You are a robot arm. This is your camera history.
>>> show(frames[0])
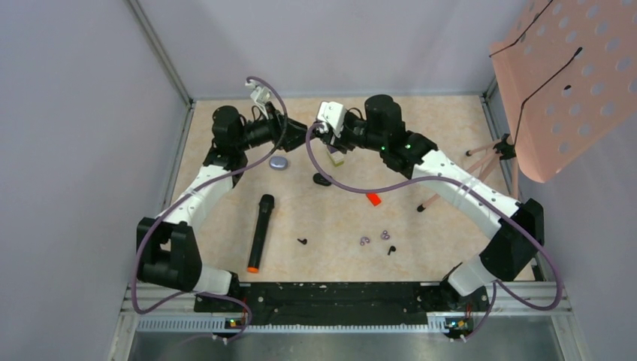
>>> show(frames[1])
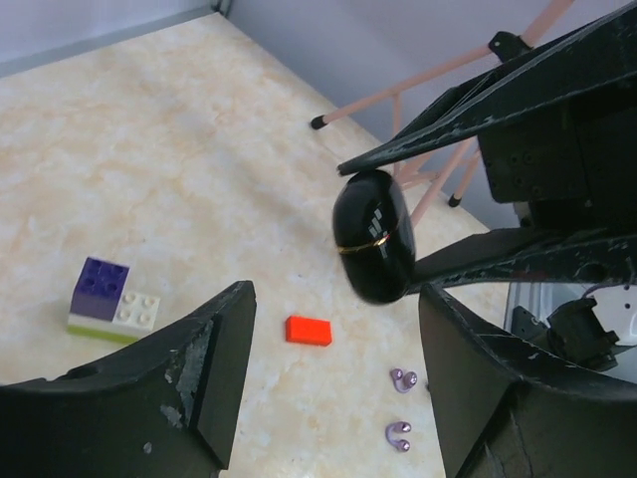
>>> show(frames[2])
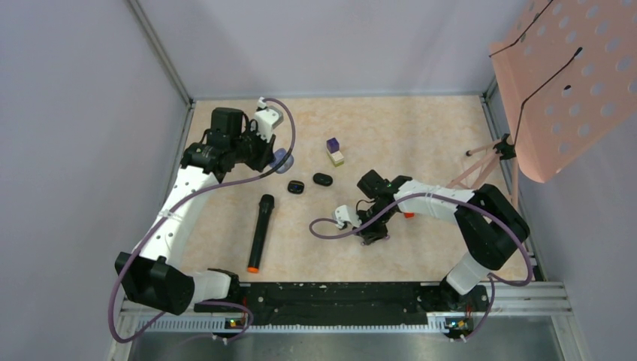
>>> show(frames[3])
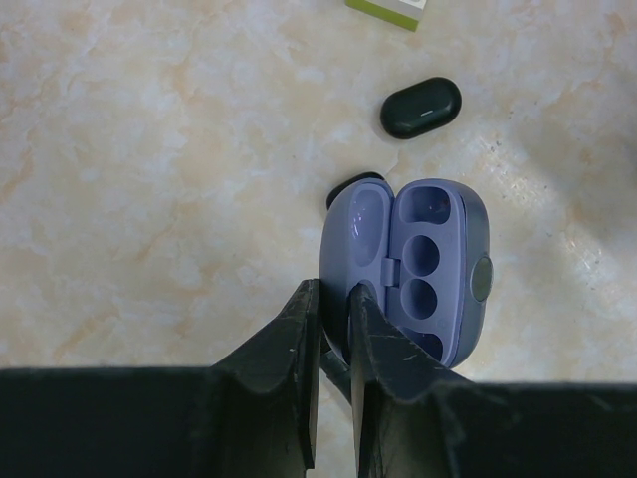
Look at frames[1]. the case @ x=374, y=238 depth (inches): 5.6
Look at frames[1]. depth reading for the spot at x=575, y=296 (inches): 30.8
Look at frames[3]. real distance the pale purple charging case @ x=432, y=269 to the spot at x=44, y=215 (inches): 14.8
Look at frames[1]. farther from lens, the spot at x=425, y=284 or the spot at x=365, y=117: spot at x=365, y=117
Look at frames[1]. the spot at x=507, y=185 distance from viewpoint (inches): 7.8
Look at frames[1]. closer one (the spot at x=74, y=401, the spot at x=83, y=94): spot at x=74, y=401
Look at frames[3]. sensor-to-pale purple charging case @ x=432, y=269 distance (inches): 5.3
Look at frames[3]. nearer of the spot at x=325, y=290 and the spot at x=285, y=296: spot at x=325, y=290
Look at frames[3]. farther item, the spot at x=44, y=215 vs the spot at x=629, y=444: spot at x=44, y=215
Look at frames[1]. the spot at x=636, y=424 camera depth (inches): 1.7
